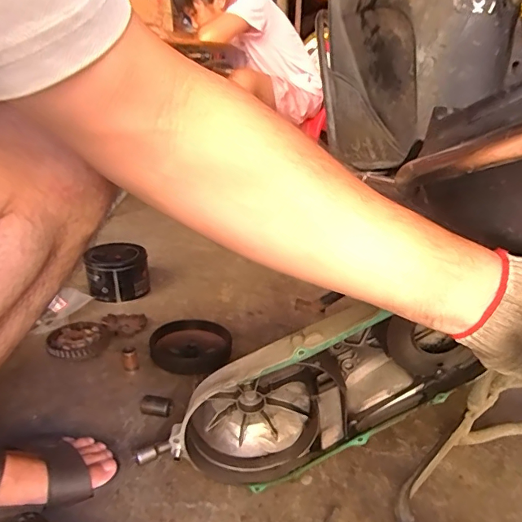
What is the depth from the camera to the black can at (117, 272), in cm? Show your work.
Edges: (85, 272), (149, 272)
Physical size parallel to the image plane ~ 13.7 cm
Size in pixels = 149 - 85 = 64 px
Focal length ~ 440 px
Depth = focal length * physical size / size in pixels = 440 * 13.7 / 64 = 94.2 cm
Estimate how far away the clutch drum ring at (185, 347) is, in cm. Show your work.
Edges: (148, 347), (232, 347)
Physical size parallel to the image plane ~ 14.3 cm
Size in pixels = 232 - 148 = 84 px
Depth = focal length * physical size / size in pixels = 440 * 14.3 / 84 = 74.9 cm
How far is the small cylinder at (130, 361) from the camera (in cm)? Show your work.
Edges: (128, 347), (132, 373)
Physical size parallel to the image plane ~ 4.2 cm
Size in pixels = sqrt((132 - 128)**2 + (373 - 347)**2) = 26 px
Depth = focal length * physical size / size in pixels = 440 * 4.2 / 26 = 71.1 cm
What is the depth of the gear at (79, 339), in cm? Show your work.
Edges: (45, 340), (111, 340)
Physical size parallel to the image plane ~ 11.5 cm
Size in pixels = 111 - 45 = 66 px
Depth = focal length * physical size / size in pixels = 440 * 11.5 / 66 = 76.7 cm
